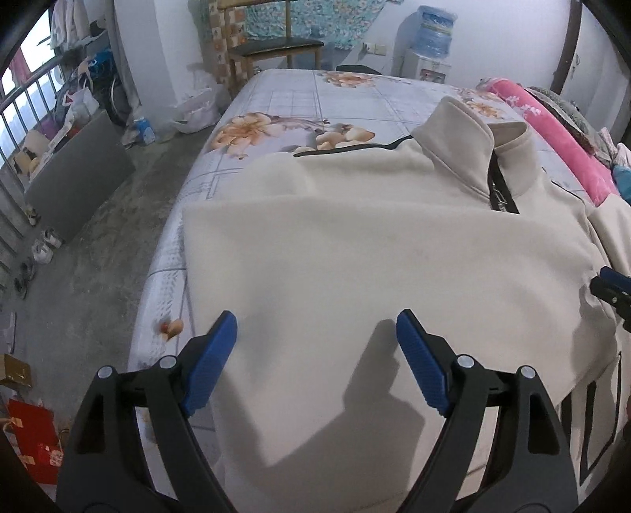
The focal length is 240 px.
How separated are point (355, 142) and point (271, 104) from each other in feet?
0.446

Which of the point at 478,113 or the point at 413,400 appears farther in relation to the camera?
the point at 478,113

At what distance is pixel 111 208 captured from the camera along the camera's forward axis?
0.826 metres

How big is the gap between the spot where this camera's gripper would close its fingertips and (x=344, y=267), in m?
0.030

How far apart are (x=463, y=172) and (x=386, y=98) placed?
0.688ft

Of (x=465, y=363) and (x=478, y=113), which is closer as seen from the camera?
(x=465, y=363)

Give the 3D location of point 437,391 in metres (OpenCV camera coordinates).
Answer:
(0.040, 0.047, 0.064)

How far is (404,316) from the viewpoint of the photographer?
10.4 cm

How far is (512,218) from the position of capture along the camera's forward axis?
149mm

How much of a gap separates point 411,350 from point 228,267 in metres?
0.099

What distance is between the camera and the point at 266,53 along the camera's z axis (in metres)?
0.781

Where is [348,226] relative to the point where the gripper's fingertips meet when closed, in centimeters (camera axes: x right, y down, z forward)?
(1.9, -5.0, 1.3)

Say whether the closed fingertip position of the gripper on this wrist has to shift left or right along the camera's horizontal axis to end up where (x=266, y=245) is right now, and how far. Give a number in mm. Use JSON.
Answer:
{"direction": "left", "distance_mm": 27}

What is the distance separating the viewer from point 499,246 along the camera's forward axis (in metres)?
0.147

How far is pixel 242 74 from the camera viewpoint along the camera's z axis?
3.741ft

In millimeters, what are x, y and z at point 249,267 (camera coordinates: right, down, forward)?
(-35, 8, 124)

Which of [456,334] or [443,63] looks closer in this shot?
[456,334]

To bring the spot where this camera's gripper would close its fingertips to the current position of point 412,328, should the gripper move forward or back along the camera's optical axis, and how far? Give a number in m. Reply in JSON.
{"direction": "back", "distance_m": 0.036}

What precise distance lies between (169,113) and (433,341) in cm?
152.5

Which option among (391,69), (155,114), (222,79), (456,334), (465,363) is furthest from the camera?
(391,69)

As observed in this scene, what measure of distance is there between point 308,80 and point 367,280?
1.208 feet

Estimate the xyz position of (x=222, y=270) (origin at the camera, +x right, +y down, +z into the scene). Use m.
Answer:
(-0.051, 0.010, 0.122)

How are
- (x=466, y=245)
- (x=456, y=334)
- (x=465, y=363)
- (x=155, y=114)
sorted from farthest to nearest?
(x=155, y=114)
(x=466, y=245)
(x=456, y=334)
(x=465, y=363)

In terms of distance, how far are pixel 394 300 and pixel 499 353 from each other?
0.081 metres

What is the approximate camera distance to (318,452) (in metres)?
0.083

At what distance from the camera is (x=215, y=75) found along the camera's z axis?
1222 mm

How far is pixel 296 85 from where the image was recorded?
0.317 m
